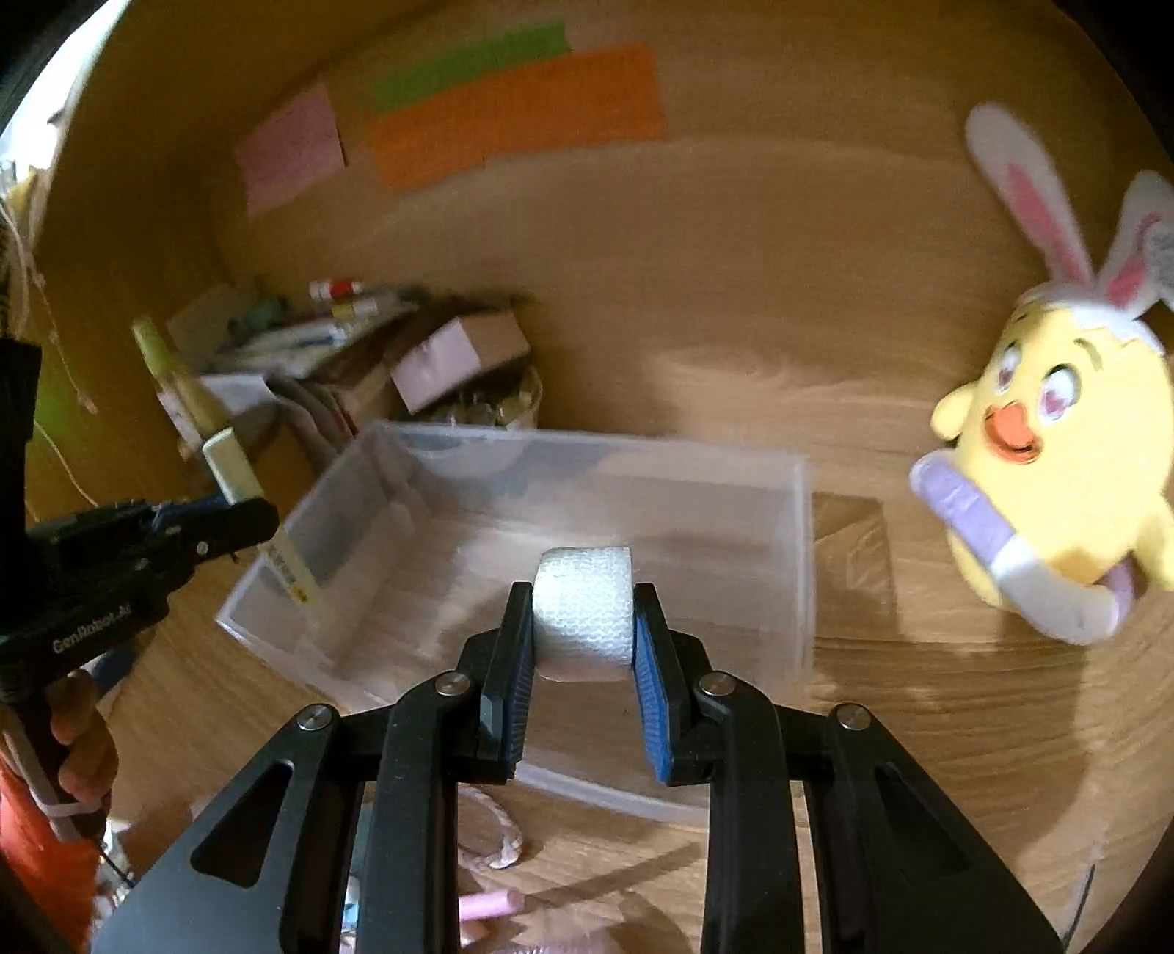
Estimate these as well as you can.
Q: Give your best guess for how wide the white gauze roll is.
A: 1.0 in
Q: camera to the white gauze roll distance pls
A. 4.3 in B. 2.0 in C. 20.3 in D. 9.3 in
A: A.
